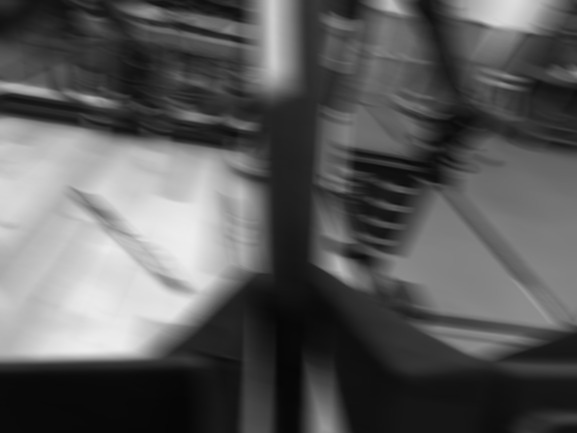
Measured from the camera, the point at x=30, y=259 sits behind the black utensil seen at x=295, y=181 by 30.6 centimetres.
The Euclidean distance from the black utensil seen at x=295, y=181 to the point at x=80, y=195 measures 51.0 centimetres.
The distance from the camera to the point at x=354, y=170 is 79.5 centimetres.
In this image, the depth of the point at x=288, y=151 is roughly 7.9 centimetres.
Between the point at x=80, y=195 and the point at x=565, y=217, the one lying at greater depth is the point at x=565, y=217.
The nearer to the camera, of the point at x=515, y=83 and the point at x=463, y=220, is the point at x=463, y=220.
